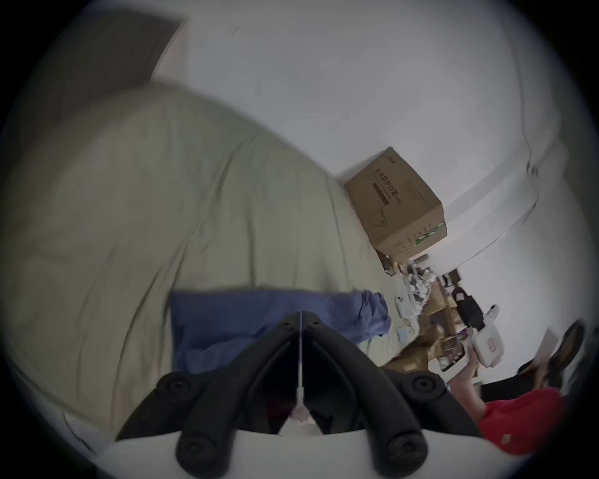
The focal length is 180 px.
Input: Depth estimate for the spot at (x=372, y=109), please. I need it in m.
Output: About 0.869 m.
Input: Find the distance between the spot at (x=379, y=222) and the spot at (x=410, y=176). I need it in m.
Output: About 0.371 m.
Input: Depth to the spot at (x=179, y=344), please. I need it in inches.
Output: About 7.2 in.
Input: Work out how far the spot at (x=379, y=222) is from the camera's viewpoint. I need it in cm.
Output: About 103.2 cm.
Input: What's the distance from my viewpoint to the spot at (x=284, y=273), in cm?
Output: About 41.3 cm.
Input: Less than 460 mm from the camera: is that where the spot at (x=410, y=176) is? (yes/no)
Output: No.
